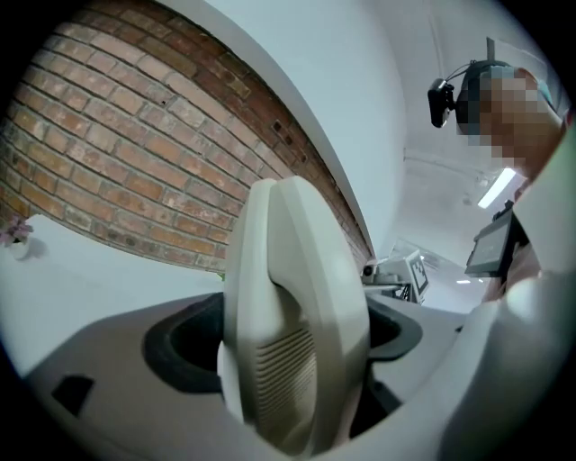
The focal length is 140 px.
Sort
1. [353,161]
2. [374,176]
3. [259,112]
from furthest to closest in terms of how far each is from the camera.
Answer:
1. [374,176]
2. [353,161]
3. [259,112]

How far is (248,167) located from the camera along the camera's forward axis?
0.440 meters

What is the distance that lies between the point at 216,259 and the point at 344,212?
93.8cm

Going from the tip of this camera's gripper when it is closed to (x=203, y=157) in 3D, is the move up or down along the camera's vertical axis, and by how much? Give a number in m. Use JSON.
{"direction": "up", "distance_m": 0.269}

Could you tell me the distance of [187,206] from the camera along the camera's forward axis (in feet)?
1.173

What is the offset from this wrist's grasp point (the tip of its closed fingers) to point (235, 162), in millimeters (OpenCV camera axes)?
(-184, -275, 293)

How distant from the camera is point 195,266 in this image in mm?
436

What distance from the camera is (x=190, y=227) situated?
38.3 centimetres

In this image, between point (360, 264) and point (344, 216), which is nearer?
point (344, 216)

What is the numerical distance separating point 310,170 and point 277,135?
0.238m

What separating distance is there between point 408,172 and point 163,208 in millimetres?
3240

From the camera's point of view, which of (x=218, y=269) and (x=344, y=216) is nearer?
(x=218, y=269)

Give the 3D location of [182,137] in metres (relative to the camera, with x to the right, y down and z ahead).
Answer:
(-0.294, -0.255, 0.274)

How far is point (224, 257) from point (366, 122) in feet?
3.211

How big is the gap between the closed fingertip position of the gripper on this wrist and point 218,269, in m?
0.505

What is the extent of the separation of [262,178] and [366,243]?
6.573 feet

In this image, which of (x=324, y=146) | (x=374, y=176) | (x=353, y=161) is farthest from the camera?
(x=374, y=176)

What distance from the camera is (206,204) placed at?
39.5 cm

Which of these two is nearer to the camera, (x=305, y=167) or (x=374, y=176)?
(x=305, y=167)

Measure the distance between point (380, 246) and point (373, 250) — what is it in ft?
1.340

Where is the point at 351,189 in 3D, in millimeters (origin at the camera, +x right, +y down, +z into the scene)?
(348, -225, 702)

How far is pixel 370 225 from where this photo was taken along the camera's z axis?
121.5 cm

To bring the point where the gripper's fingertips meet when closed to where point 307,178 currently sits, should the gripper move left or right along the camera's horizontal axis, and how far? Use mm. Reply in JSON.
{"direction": "right", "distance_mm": 82}

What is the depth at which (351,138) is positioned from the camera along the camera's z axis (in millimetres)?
526

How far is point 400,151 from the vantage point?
1.233 meters

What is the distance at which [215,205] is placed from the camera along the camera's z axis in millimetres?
415

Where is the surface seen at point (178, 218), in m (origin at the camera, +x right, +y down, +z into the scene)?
(-0.338, -0.035, 0.350)
